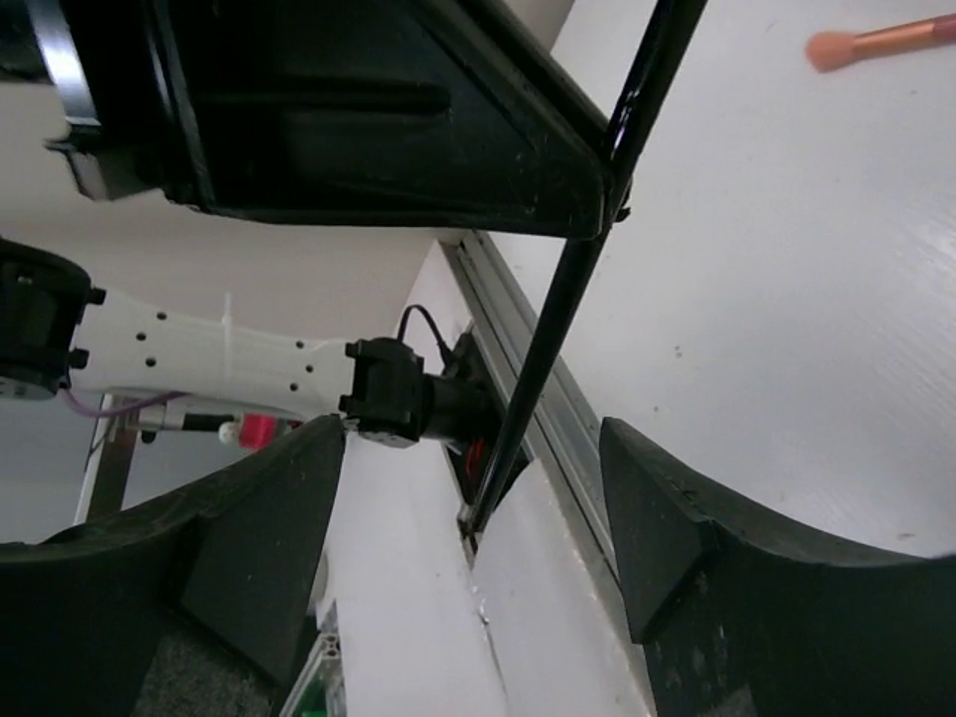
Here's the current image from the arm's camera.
**Question:** I need to line up with the thin black brush near x=575, y=299. How far sideways? Tell me briefly.
**Answer:** Close to 2cm right.

**Question:** Is the coral-pink stick near x=874, y=41 still farther away than 10cm along the line the tool tip is pointing? True or false?
**Answer:** true

**Question:** My fingers vs the coral-pink stick near x=874, y=41: how far apart, left to right? Tell me briefly.
**Answer:** 20cm right or so.

**Question:** how far do I still have to push forward to be even with the metal rail near x=575, y=463
Answer in a sentence.
**Answer:** I'd say 15cm.

**Question:** Say whether the arm needs to shift left or right to align with the metal rail near x=575, y=463. Answer in a sentence.
**Answer:** I'd say right.

**Question:** How far is the thin black brush near x=575, y=299 from where the picture was taken? Tell me briefly.
**Answer:** Maybe 12cm.

